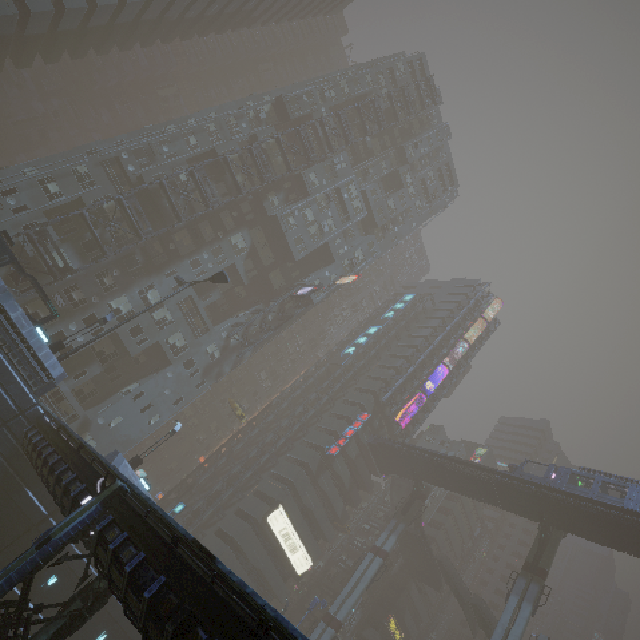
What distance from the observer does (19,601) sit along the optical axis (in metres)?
12.7

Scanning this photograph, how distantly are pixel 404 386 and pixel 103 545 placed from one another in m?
58.2

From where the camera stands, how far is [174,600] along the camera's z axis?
32.2 ft

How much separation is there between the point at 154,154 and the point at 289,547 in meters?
46.6

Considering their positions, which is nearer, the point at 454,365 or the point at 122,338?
the point at 122,338

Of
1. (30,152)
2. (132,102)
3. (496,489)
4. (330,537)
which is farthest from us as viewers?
(132,102)

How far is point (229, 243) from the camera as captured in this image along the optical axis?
4841cm

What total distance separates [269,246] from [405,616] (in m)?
58.5

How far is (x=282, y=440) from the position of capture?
56226 mm

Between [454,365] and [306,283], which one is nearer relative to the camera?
[306,283]

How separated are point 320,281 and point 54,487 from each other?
4017 centimetres

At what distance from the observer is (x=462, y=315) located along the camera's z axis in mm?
74326

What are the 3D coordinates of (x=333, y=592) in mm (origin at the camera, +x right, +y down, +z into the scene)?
(1766, 38335, 60860)

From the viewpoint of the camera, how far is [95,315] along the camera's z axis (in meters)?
39.2

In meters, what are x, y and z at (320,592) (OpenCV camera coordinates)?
(-0.12, 39.65, 62.90)

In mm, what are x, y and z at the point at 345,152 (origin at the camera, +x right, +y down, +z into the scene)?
(3272, -22225, 56557)

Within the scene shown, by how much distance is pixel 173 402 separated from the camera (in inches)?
1751

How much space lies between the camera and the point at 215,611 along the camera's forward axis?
8953mm

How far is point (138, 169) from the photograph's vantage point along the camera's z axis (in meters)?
41.3

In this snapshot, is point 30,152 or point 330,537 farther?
point 30,152

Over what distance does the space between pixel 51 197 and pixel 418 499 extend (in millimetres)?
53103

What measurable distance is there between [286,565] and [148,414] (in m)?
26.6

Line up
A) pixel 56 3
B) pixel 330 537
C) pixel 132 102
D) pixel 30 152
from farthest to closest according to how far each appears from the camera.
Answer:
pixel 132 102 > pixel 30 152 > pixel 330 537 > pixel 56 3
